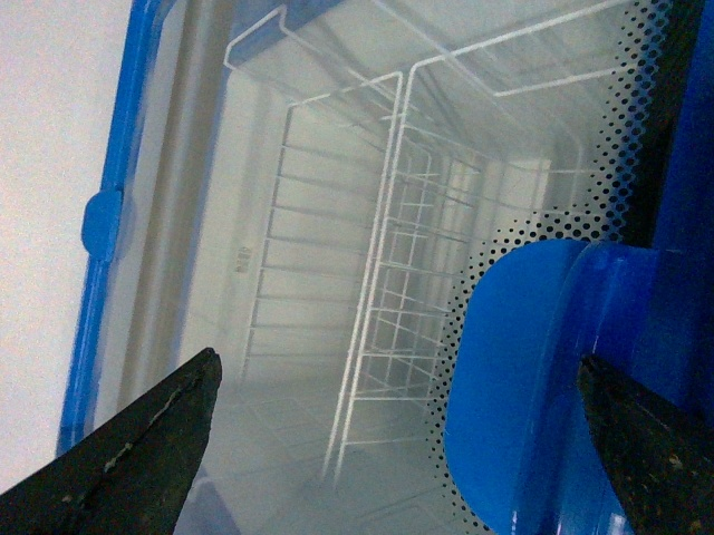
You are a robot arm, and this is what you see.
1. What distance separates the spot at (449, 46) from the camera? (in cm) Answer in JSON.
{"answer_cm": 30.2}
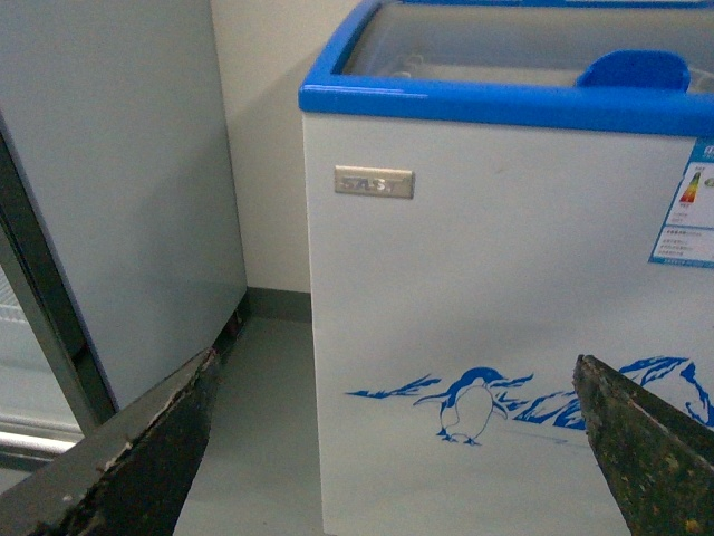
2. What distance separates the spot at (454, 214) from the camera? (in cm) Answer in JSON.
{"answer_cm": 38.9}
